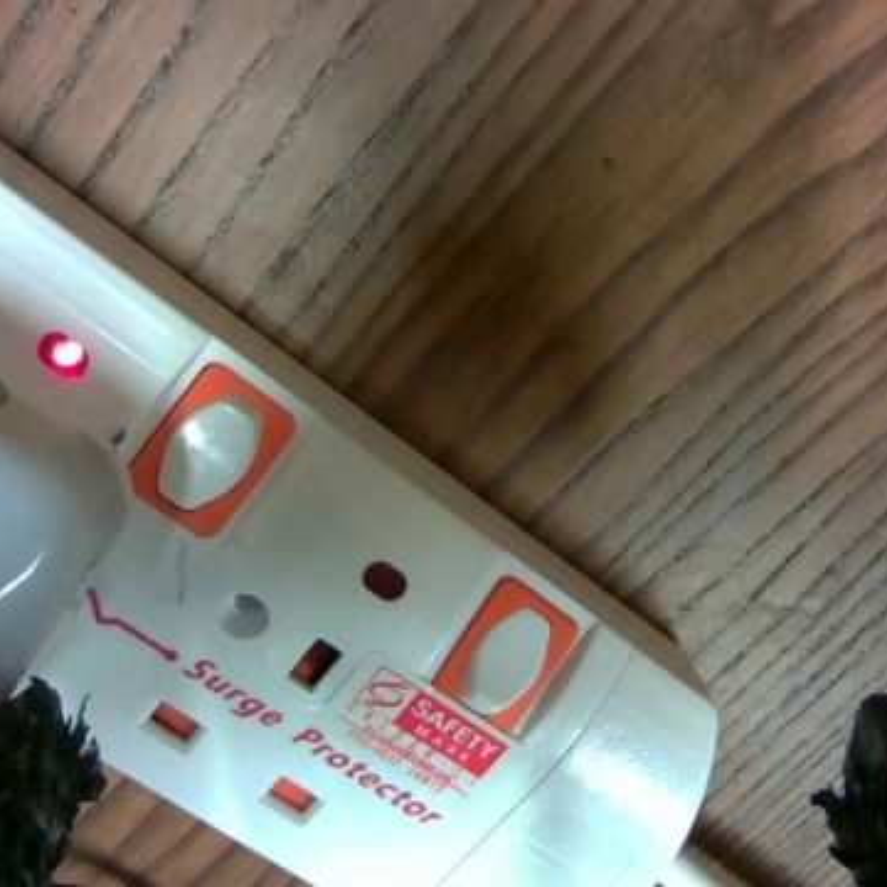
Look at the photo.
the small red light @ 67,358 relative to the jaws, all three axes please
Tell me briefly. Roughly 55 millimeters left, 35 millimeters up and 33 millimeters forward.
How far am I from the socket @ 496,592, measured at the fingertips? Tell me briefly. That's about 31 millimeters.
